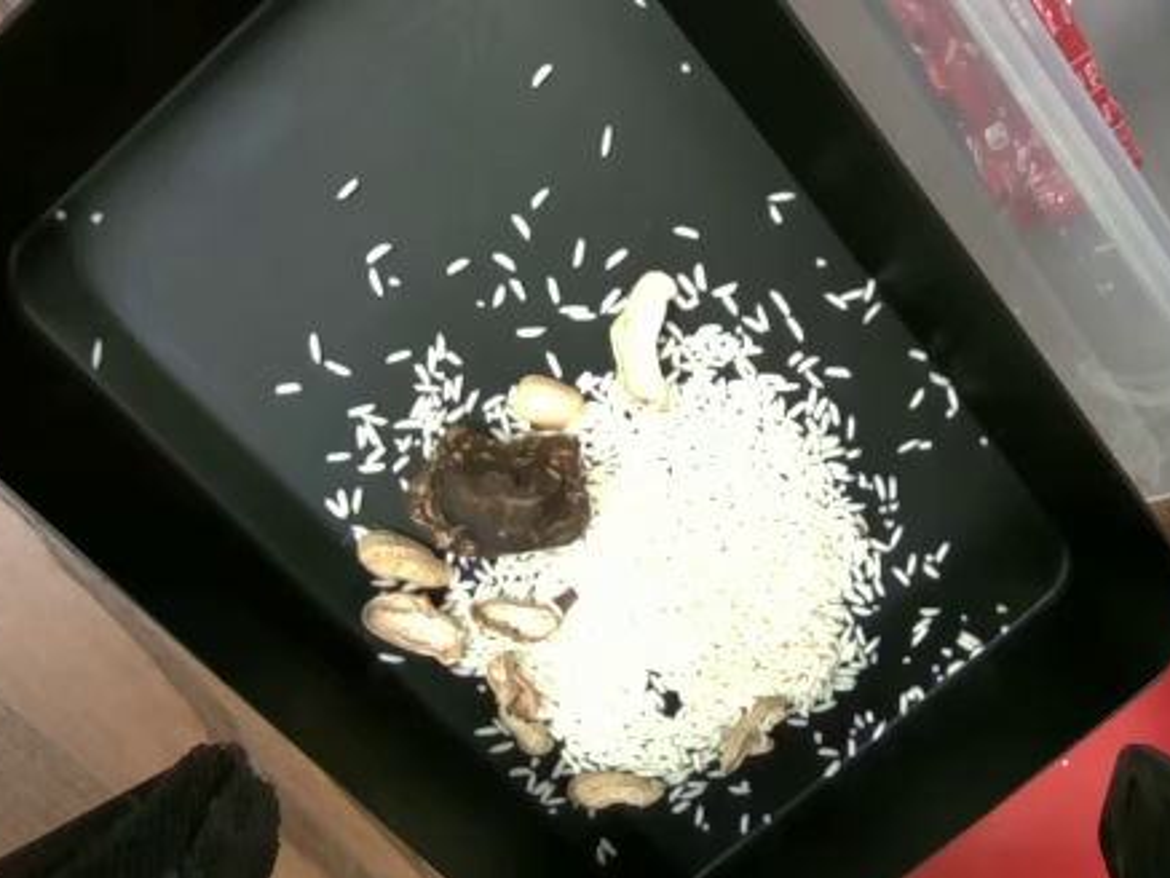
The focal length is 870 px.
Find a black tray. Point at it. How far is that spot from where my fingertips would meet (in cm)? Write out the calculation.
Where the fingertips would meet: pixel (680, 791), depth ≈ 9.5 cm
Black tray: pixel (180, 480), depth ≈ 21.8 cm
Ahead = object depth - fingertip depth = 21.8 - 9.5 = 12.3 cm
Right of the fingertips ≈ -12.7 cm
Down from the fingertips ≈ -3.5 cm
Total distance = sqrt(ahead^2 + right^2 + down^2) = sqrt(12.3^2 + (-12.7)^2 + (-3.5)^2) = 18.0 cm
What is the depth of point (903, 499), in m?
0.24
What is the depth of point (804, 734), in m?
0.25
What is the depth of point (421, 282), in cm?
21.3
